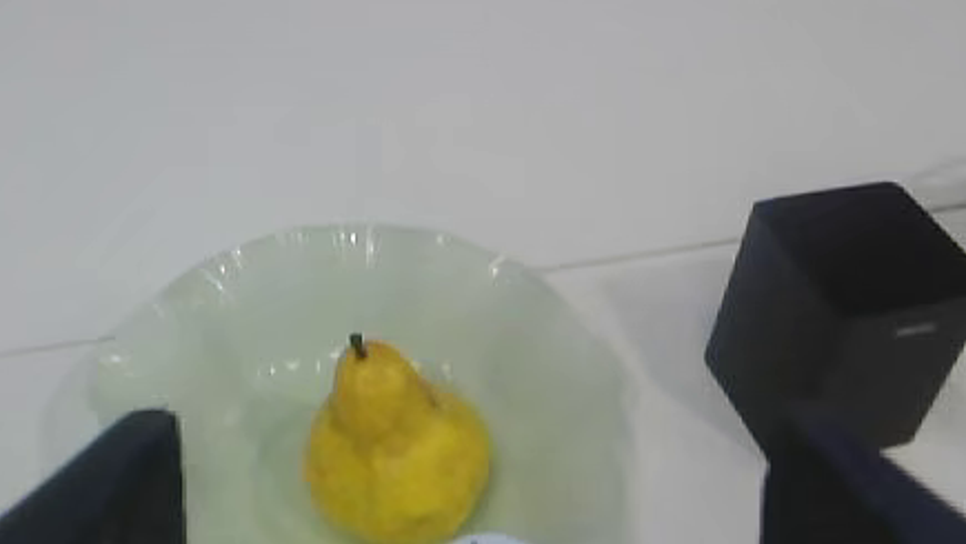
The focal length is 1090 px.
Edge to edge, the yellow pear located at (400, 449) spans 7 centimeters.
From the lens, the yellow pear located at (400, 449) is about 41 centimeters away.
